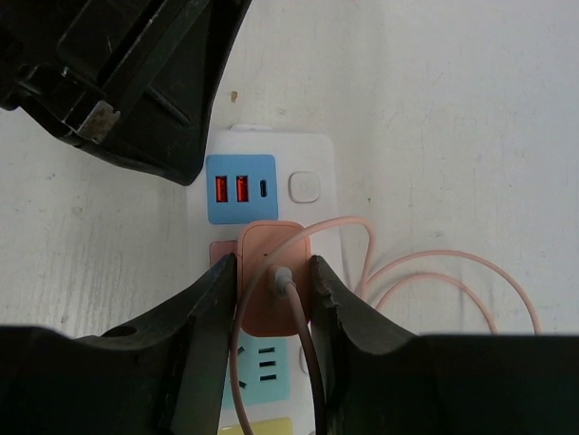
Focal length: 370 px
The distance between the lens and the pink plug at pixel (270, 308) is 131 mm.
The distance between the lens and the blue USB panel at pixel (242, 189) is 174 mm.
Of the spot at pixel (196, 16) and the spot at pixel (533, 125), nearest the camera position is the spot at pixel (196, 16).
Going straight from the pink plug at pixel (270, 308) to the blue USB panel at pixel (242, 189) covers 64 mm.
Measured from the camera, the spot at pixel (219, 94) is 208 mm away.
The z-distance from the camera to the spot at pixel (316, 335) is 112 mm.
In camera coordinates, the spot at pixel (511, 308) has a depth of 235 mm.
